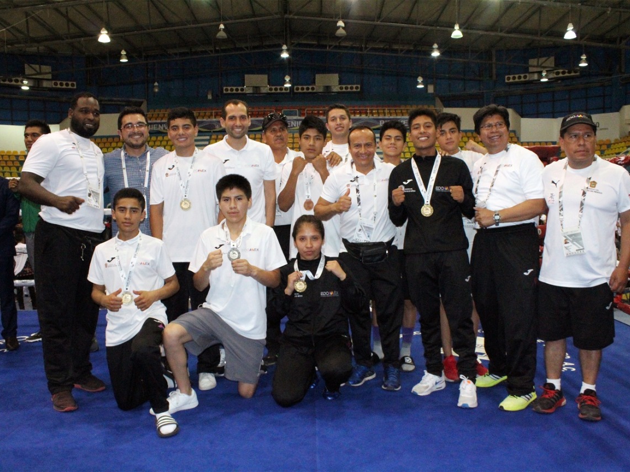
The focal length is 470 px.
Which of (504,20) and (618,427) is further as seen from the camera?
(504,20)

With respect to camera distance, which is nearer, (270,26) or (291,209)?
(291,209)

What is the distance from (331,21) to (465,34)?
20.5 feet

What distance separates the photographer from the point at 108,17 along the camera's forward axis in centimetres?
1851

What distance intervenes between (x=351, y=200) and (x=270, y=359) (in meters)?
1.71

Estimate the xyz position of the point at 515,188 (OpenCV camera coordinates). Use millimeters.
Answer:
(1452, -346, 3467)

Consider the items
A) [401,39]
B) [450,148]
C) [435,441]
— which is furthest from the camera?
[401,39]

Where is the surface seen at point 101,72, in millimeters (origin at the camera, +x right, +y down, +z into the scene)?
(-11077, -8465, 24459)

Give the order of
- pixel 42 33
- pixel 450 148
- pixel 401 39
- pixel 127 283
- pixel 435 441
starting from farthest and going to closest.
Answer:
1. pixel 401 39
2. pixel 42 33
3. pixel 450 148
4. pixel 127 283
5. pixel 435 441

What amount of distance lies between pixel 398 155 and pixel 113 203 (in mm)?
2389

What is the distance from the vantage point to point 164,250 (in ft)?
11.7

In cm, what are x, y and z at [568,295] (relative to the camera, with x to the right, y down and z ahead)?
(174, 41, 328)

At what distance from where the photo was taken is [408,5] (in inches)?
759

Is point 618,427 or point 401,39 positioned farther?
point 401,39

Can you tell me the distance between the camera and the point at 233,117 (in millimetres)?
4093

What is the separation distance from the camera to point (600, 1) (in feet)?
58.3

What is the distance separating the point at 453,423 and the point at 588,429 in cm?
82

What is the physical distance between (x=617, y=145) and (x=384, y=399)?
75.1ft

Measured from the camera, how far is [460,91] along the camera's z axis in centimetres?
2494

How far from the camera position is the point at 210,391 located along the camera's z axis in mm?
3783

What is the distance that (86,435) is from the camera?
2.98m

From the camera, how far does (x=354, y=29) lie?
22180 mm

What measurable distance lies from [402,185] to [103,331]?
4191 millimetres
